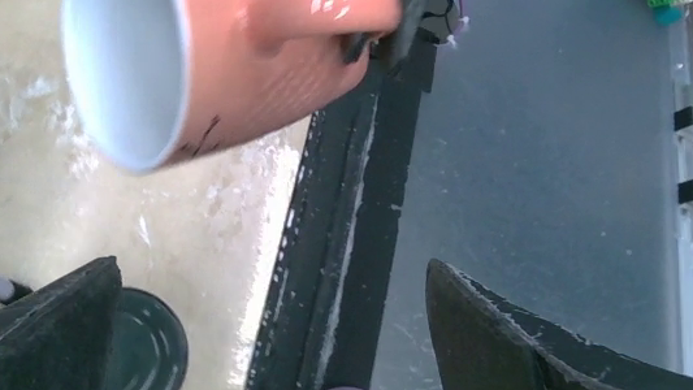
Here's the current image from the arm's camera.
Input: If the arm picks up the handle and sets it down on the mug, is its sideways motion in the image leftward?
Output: yes
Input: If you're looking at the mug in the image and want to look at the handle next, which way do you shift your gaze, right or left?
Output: right
